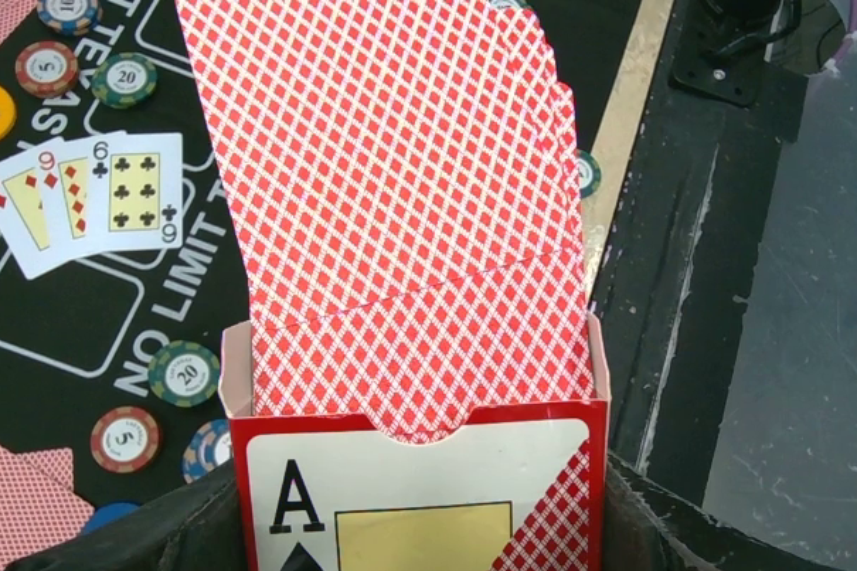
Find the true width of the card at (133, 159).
6.0 cm
